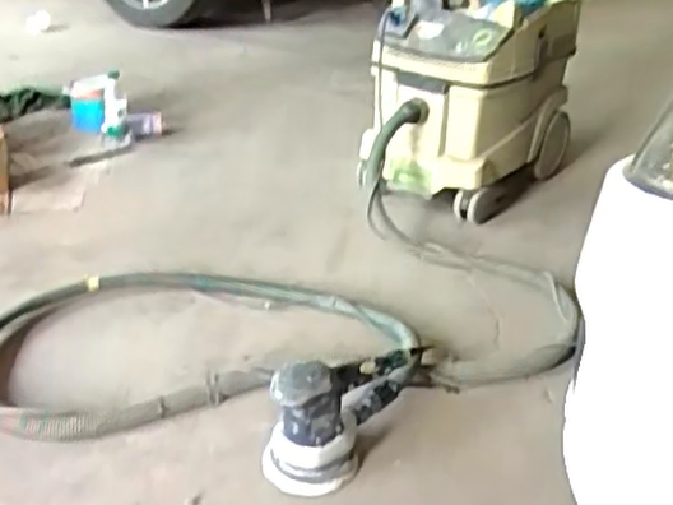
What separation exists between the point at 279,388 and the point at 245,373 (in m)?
0.322

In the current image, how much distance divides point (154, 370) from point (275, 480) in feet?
1.310

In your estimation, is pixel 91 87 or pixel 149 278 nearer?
pixel 149 278

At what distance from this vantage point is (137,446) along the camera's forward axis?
1398 mm

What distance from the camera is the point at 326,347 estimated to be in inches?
69.95

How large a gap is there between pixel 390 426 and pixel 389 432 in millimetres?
11

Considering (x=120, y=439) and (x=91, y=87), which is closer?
(x=120, y=439)

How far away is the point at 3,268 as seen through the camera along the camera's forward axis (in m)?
1.989

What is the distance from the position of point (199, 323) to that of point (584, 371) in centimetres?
101.1

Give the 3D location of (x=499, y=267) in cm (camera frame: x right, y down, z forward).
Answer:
(37.8, 3.4, 201.5)

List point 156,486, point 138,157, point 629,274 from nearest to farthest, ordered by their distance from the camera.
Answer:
point 629,274 → point 156,486 → point 138,157

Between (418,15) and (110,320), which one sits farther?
(418,15)

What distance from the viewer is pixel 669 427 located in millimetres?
1013

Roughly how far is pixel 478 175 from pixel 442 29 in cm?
37.9

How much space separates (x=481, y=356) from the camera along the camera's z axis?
169.7cm

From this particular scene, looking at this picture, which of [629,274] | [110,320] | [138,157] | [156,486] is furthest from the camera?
[138,157]

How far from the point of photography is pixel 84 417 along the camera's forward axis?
1428 millimetres

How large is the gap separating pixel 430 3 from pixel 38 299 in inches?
47.46

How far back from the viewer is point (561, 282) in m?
2.012

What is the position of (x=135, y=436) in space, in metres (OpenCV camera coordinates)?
(-0.329, 0.302, 1.404)

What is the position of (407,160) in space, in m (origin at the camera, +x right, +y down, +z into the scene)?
(0.188, -0.246, 2.294)

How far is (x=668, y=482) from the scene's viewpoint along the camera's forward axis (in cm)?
101.7

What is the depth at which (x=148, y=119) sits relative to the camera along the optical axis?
108.12 inches
